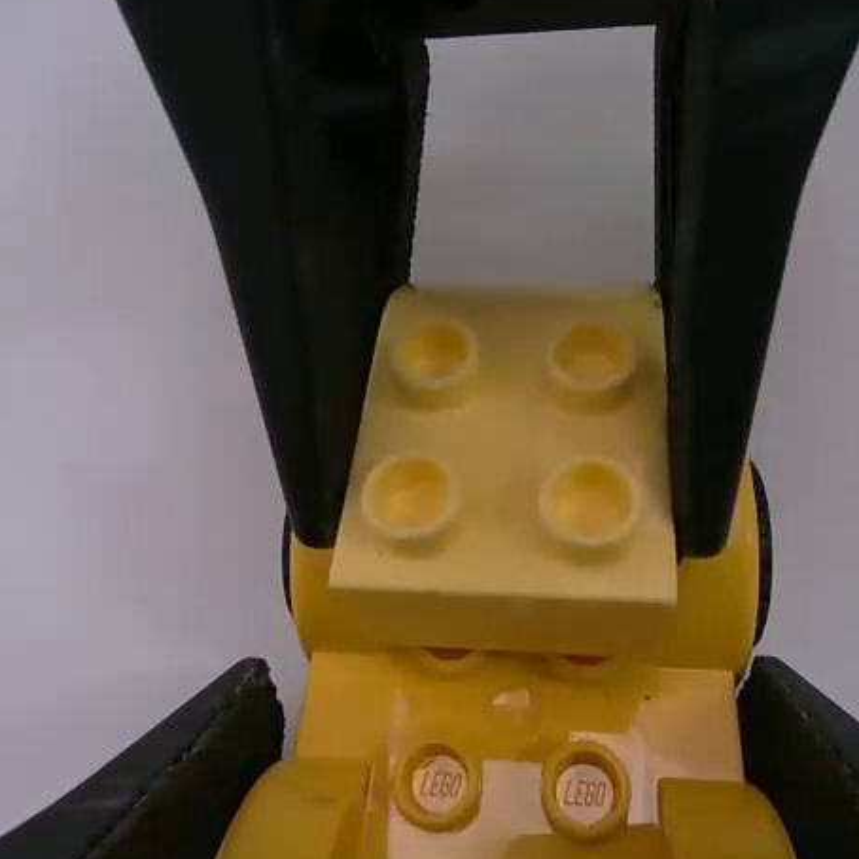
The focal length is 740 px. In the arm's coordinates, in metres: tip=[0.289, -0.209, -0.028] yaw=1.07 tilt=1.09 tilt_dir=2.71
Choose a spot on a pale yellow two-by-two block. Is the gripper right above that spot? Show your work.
Pale yellow two-by-two block: pixel (502, 419)
Where the gripper would land: (500, 702)
Error right in the picture ≈ 0.005 m
Error up in the picture ≈ 0.020 m
Picture right, in the arm's axes = (cos(yaw), sin(yaw)) = (cos(1.07), sin(1.07)) = (0.480, 0.877)
Picture up, in the arm's axes = (-sin(yaw), cos(yaw)) = (-0.877, 0.480)
Move = error right × picture right + error up × picture up = 0.005 × (0.480, 0.877) + 0.020 × (-0.877, 0.480) = (-0.015, 0.014) m
Target = tip + move = (0.289, -0.209) + (-0.015, 0.014) = (0.274, -0.195) m
Distance to move = √((-0.015)² + 0.014²) = 0.021 m
Lined up (within 0.02 m)? 0.021 ≥ 0.02, so no
